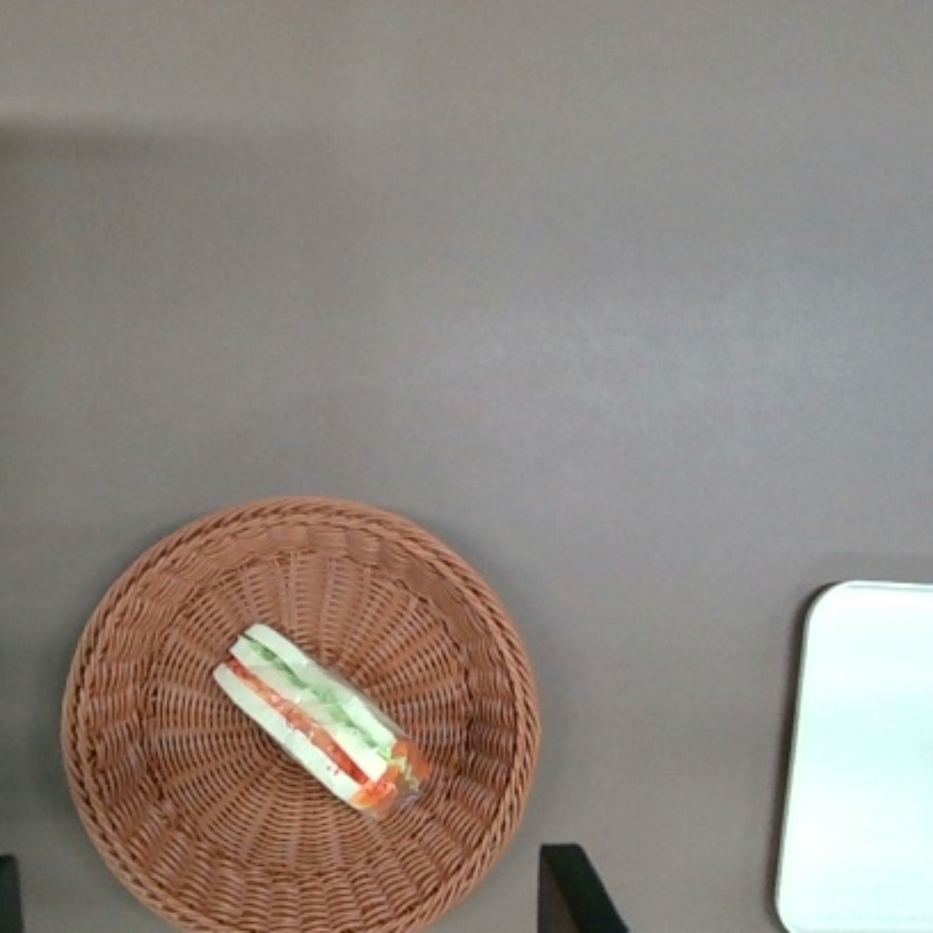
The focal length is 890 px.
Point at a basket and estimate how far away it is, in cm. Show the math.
Location: (179, 824)
Endpoints: (62, 728), (540, 728)
Size in the image = 540 − 62 = 478 px
True size ≈ 29.3 cm
Distance = focal length × true size ÷ size in the image = 890 × 29.3 ÷ 478 = 54.6 cm
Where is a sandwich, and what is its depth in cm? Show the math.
Location: (321, 723)
Endpoints: (293, 755), (351, 688)
Size in the image = √((351 − 293)² + (755 − 688)²) = 89 px
True size ≈ 5.0 cm
Distance = focal length × true size ÷ size in the image = 890 × 5.0 ÷ 89 = 50.0 cm
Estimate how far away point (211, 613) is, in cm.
57.8
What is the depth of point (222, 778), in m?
0.588
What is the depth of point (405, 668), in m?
0.588
